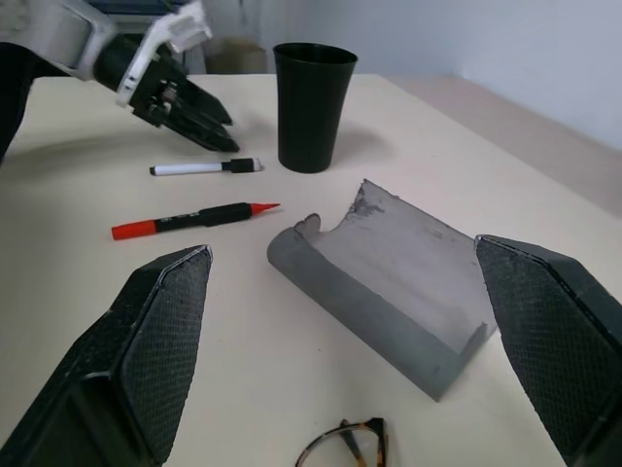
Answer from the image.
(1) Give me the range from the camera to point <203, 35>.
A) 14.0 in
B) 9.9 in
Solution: A)
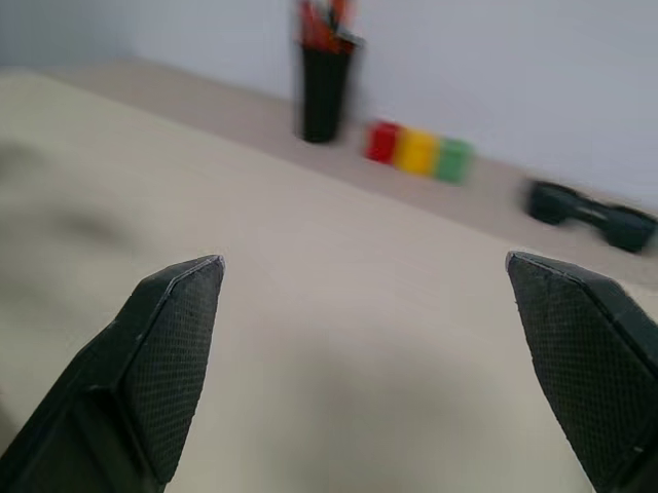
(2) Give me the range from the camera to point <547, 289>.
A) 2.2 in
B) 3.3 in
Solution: B)
